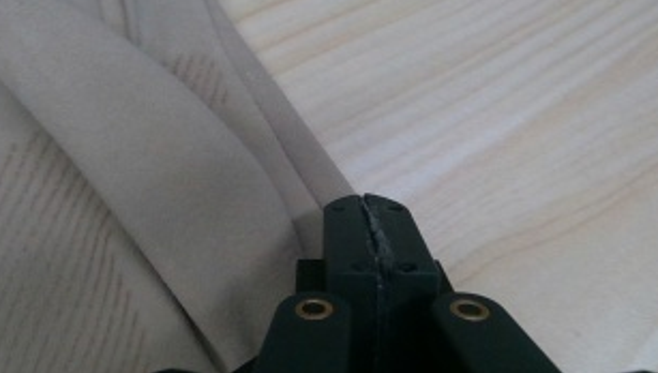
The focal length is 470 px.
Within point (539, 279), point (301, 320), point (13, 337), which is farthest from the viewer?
point (539, 279)

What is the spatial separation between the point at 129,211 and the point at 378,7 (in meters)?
0.10

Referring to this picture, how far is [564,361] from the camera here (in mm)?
108

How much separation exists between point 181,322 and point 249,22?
0.10 metres

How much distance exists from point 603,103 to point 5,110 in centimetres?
16.5

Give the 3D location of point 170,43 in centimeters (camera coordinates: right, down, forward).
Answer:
(-4.5, -4.0, 13.3)

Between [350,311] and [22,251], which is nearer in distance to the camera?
[350,311]

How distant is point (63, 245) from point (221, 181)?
1.42 inches

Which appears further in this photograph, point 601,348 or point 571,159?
point 571,159

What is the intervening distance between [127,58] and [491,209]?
103mm

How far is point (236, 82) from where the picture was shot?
127 millimetres

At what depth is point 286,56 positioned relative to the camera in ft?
0.47

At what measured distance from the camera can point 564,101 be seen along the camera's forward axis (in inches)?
5.49

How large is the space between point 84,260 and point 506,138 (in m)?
0.11

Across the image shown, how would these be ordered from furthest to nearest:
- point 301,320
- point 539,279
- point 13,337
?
point 539,279 > point 13,337 > point 301,320

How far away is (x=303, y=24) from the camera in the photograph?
150 millimetres

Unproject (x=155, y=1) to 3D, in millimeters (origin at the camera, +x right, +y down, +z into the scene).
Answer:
(-52, -56, 141)

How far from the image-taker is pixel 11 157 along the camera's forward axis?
0.11m

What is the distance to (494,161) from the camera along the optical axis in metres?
0.13

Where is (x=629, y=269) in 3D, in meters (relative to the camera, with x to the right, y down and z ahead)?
(0.076, 0.021, 0.118)

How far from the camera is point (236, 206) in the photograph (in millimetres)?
102

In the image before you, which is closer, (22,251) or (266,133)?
(22,251)

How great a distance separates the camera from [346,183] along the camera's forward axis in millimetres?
116
